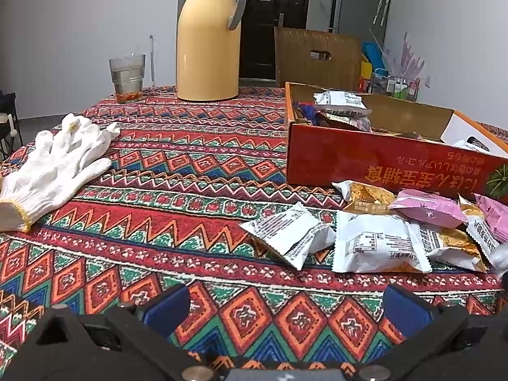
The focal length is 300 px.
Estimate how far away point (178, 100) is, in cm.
60.0
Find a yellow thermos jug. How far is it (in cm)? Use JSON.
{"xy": [210, 16], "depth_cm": 49.8}
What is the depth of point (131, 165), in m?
0.34
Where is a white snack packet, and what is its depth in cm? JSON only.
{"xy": [369, 243], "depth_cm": 22.1}
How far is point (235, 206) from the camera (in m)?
0.29
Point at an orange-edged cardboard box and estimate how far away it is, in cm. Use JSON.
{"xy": [322, 155], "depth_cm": 31.1}
